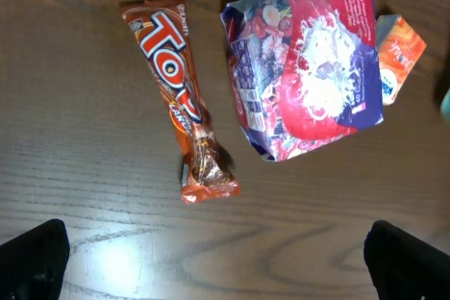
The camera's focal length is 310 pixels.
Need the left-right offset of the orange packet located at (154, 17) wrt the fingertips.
Left 4.6 cm
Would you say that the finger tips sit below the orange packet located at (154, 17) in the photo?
Yes
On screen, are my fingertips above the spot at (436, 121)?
No
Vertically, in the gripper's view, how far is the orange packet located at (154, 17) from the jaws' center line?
Up 4.3 cm
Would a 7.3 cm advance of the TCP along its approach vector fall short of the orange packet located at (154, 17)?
Yes
